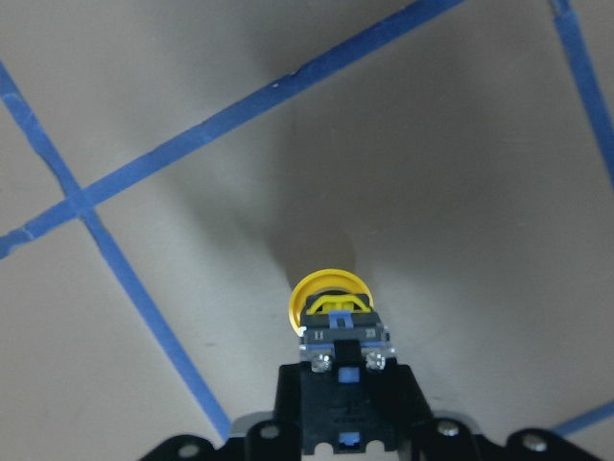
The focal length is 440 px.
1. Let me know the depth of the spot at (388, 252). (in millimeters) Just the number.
226
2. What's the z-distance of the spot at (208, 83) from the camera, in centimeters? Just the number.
20.6
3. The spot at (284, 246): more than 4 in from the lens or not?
Yes
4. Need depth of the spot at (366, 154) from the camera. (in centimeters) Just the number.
21.4
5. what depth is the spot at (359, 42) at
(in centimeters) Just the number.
20.3
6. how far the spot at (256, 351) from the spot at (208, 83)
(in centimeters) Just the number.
13.7
